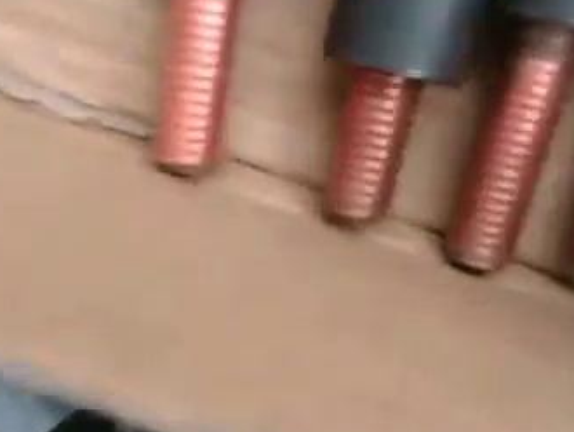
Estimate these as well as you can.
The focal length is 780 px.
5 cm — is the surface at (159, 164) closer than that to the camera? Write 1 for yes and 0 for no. 0
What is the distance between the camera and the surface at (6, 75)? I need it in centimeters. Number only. 11.3
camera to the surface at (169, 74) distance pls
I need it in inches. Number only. 4.2
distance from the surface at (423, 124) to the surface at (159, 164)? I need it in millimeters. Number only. 38
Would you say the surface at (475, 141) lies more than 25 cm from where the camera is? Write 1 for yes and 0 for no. 0
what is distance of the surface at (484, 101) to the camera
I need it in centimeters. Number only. 11.3
